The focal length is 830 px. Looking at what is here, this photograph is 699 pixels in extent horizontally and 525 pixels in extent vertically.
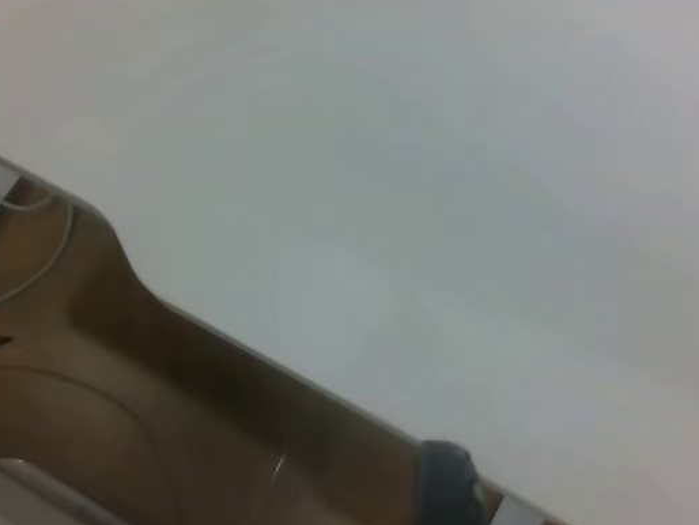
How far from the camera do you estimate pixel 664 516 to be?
351 mm

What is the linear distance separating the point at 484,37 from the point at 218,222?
159 millimetres

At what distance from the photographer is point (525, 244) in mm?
384

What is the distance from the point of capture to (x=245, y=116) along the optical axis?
40.8 cm

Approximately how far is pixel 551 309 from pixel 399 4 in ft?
0.559

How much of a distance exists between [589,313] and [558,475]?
7.3 centimetres

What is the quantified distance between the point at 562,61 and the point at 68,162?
0.805 ft

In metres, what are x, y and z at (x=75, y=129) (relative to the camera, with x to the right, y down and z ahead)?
(-0.136, -0.066, 0.410)

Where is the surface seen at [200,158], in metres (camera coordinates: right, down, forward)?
(-0.073, -0.051, 0.404)

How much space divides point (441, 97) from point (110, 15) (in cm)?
17.4

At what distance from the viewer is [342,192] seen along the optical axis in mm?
396

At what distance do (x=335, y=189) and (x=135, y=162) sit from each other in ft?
0.326

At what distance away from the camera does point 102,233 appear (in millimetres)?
397

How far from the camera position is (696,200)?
38.5 centimetres

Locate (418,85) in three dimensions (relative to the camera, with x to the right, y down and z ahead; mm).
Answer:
(33, -87, 408)

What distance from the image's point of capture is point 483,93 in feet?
1.329

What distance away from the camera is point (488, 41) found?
41.2 centimetres

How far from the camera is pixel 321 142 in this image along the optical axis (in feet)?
1.321
